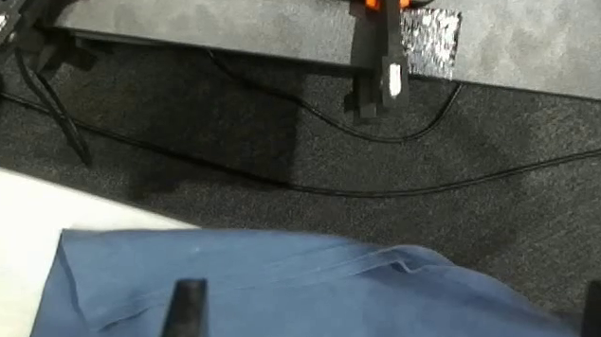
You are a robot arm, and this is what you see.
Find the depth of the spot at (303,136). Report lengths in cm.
I'd say 133.3 centimeters.
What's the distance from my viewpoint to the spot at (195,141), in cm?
The spot at (195,141) sits about 134.0 centimeters away.
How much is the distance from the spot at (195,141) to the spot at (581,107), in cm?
Best guess: 72.3 centimeters.
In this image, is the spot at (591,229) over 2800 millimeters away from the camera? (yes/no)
no
